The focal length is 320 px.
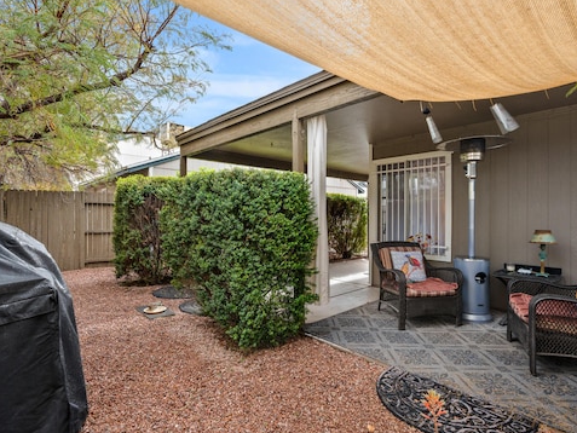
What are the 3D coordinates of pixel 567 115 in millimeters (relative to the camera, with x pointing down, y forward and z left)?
(-1276, 3965, -3555)

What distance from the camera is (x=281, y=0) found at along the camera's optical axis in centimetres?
166

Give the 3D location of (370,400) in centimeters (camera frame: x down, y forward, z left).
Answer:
(132, 222, -59)

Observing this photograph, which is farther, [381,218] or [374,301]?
[381,218]

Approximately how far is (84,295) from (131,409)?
3743mm

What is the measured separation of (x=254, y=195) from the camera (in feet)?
9.96

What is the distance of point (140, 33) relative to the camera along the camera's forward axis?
3442 mm

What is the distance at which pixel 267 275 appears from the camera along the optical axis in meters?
3.03

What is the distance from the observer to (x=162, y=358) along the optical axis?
9.74 ft

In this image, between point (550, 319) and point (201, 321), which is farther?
point (201, 321)

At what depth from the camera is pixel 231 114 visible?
5.29m

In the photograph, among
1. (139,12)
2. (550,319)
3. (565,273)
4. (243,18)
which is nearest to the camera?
(243,18)

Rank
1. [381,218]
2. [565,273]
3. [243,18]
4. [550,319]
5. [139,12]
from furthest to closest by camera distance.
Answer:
[381,218] > [565,273] > [139,12] > [550,319] > [243,18]

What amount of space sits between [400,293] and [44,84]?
4080 mm

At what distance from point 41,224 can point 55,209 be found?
0.41 meters

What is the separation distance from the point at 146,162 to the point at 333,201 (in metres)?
6.24

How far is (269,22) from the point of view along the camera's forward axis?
1861mm

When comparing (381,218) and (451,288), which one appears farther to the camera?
(381,218)

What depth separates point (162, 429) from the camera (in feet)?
6.45

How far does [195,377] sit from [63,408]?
96cm

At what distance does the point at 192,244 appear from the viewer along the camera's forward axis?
139 inches

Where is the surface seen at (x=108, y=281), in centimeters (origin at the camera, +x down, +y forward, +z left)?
(128, 635, 353)

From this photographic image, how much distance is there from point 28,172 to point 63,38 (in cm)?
547
